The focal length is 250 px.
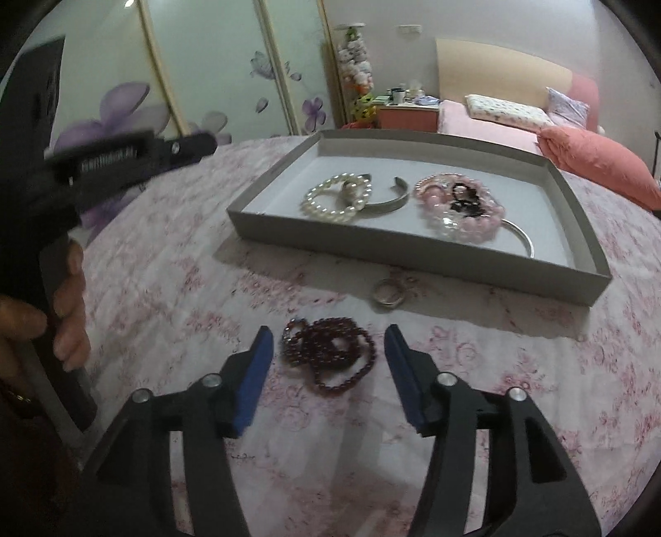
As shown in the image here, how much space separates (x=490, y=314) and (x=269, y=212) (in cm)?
22.1

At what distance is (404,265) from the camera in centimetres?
17.2

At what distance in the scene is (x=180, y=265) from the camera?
228 mm

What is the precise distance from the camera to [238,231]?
0.226 metres

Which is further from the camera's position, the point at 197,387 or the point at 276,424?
the point at 276,424

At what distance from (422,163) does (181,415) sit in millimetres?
323

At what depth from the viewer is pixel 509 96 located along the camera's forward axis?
1.228 metres

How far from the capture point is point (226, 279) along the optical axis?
20.1 centimetres

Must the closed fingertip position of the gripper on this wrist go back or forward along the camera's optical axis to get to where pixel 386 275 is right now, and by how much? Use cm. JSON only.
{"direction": "forward", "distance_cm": 4.6}

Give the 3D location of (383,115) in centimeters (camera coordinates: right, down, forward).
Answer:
(40.6, -116.4, 164.1)

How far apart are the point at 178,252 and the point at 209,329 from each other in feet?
0.410

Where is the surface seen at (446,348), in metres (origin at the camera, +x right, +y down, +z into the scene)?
(0.067, 0.046, 0.131)

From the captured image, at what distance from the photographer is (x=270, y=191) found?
0.264 metres

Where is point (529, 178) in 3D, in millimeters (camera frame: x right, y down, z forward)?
(246, -112, 226)

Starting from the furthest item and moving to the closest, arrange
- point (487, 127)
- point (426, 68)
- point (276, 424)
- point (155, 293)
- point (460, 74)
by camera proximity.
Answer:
point (426, 68) → point (460, 74) → point (487, 127) → point (155, 293) → point (276, 424)

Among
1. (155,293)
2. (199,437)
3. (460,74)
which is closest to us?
(199,437)

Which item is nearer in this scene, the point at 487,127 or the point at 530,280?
the point at 530,280

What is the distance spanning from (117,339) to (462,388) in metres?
0.271

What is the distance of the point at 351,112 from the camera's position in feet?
6.005

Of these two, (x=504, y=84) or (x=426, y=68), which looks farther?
(x=426, y=68)

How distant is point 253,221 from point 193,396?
0.534 feet

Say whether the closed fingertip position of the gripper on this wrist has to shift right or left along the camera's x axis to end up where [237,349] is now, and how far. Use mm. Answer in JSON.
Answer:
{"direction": "left", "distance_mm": 62}

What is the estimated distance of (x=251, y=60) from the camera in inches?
38.42

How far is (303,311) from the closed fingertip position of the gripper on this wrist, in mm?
44

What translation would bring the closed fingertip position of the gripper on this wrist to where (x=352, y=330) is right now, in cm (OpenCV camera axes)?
(1.2, -0.1, 1.6)

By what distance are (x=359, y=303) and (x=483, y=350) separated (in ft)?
0.279

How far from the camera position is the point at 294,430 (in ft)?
0.376
